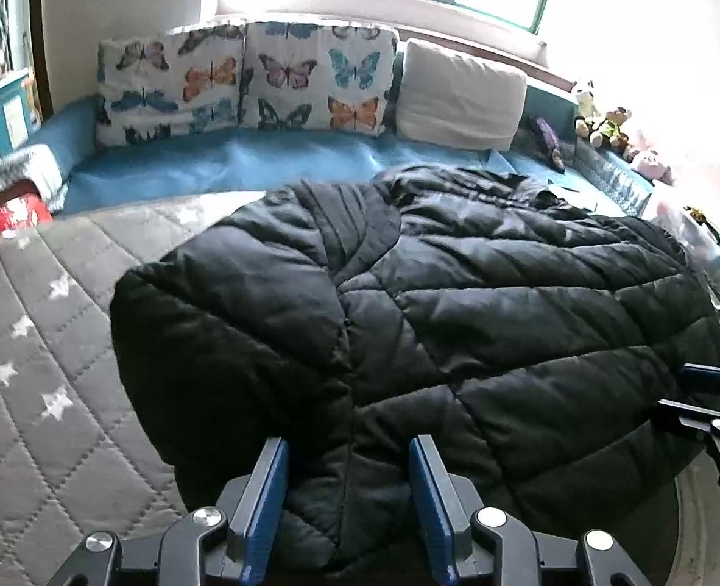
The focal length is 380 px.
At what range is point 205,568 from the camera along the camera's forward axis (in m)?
0.053

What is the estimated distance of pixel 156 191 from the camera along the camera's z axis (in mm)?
904

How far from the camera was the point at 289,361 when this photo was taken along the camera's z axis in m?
0.114

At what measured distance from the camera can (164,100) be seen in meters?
1.148

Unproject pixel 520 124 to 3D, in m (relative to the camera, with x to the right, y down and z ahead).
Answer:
(0.801, -0.870, 1.634)

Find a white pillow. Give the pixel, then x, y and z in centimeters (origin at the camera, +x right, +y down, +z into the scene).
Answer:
[459, 96], at (43.4, -87.3, 144.2)

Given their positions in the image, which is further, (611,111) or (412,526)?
(611,111)

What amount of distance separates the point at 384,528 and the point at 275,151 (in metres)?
1.234

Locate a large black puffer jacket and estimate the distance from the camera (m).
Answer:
[457, 327], 0.138 m

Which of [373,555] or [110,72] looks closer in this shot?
[373,555]

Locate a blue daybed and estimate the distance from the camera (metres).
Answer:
(236, 158), 1.097 metres

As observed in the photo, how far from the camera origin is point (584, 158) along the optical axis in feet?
5.395

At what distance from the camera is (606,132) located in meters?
1.513

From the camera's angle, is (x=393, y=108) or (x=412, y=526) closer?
(x=412, y=526)

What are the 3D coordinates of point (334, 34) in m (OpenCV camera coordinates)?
(-0.087, -1.021, 1.210)

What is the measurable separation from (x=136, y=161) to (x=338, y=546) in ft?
4.316

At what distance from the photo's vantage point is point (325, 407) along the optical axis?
0.113m

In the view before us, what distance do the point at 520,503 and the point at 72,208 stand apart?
113.3 cm

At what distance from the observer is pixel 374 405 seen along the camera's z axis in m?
0.117

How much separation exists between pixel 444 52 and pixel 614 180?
3.267 ft

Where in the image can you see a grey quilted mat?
(12,375)
